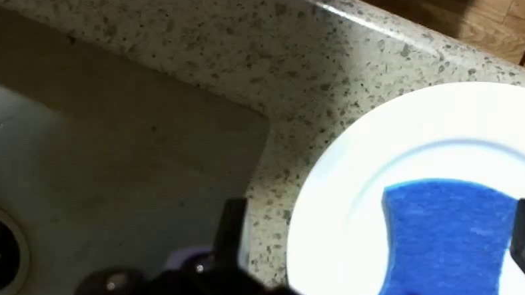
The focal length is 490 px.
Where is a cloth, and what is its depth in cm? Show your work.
Location: (447, 247)
Edge pixels: (388, 249), (502, 263)
Apparent size = sqrt((502 - 388)**2 + (263 - 249)**2) = 115 px
Actual size ~ 6.9 cm
Depth = focal length * actual size / apparent size = 490 * 6.9 / 115 = 29.4 cm
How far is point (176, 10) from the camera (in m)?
0.32
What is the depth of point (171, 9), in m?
0.32
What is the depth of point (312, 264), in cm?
31.0
